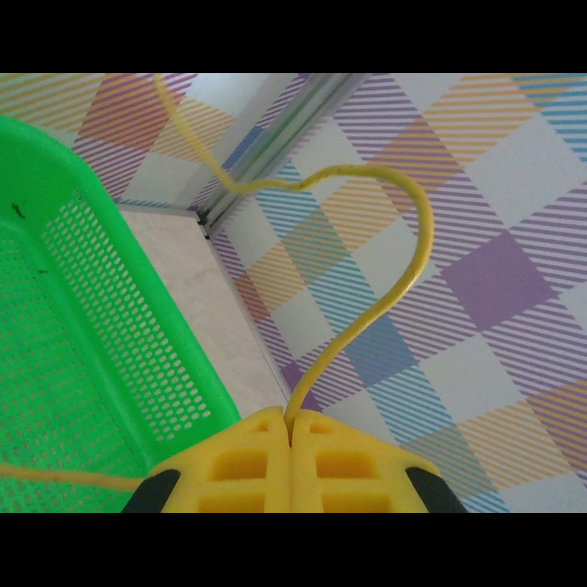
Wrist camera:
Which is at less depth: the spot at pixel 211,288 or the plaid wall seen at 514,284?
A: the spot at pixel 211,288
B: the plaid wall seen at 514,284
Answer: B
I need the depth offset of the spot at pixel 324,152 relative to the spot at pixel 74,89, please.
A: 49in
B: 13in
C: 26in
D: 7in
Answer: D
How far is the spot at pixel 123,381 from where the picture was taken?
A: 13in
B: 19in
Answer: A
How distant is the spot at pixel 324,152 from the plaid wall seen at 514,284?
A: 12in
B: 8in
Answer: A
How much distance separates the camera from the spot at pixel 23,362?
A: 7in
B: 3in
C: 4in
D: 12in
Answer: D
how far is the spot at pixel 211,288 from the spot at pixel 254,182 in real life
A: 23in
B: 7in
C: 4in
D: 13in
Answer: B
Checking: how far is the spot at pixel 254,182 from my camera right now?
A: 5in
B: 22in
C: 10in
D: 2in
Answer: B
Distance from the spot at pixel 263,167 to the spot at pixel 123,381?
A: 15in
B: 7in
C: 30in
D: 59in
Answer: A
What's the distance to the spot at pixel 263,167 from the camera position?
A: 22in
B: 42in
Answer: A
